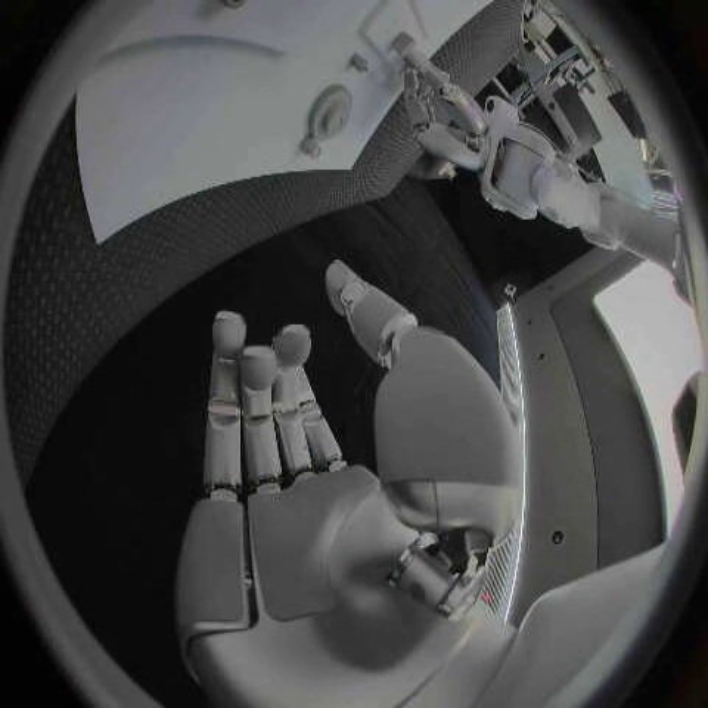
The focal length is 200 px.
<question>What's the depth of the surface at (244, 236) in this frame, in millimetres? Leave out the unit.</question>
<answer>254</answer>
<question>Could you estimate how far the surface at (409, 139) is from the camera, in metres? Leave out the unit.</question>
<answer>0.388</answer>
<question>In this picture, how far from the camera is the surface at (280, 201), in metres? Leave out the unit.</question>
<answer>0.262</answer>
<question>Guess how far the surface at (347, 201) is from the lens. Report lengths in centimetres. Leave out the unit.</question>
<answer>47.0</answer>
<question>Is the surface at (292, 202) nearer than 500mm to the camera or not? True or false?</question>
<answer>True.</answer>
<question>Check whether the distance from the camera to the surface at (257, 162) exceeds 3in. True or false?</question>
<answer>True.</answer>
